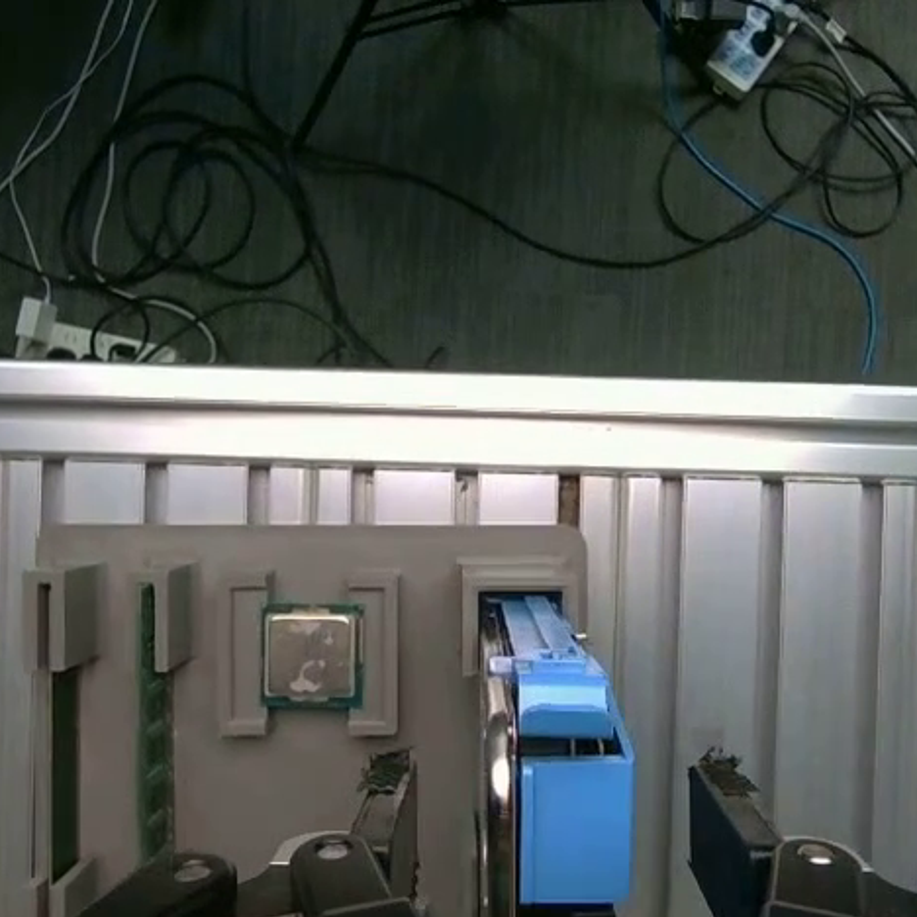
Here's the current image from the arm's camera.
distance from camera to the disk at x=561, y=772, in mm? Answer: The disk at x=561, y=772 sits about 140 mm away.
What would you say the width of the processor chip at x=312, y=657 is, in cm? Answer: Around 3.5 cm across.
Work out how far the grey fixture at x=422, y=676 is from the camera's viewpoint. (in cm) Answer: Roughly 28.9 cm from the viewpoint.
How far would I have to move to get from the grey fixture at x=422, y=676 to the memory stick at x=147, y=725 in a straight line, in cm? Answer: About 9.7 cm, straight-line.
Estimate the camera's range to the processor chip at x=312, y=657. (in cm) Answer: Roughly 27.7 cm from the viewpoint.
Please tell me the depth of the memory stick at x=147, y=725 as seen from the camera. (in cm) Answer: Approximately 26.7 cm.
